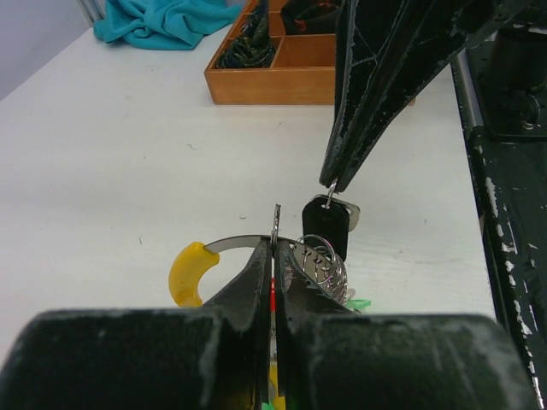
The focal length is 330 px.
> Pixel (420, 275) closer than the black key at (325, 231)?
no
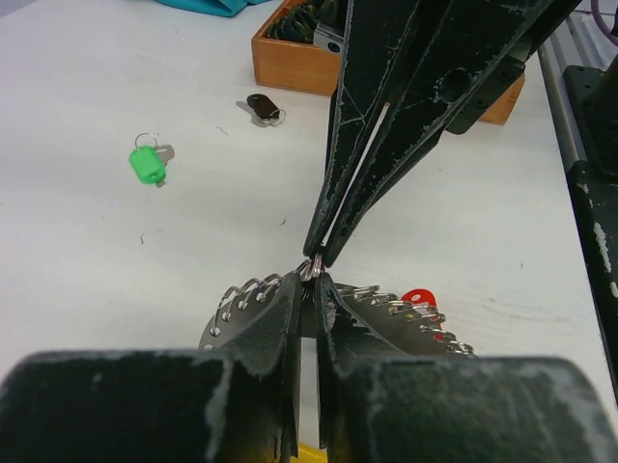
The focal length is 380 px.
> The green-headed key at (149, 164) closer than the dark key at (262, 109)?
yes
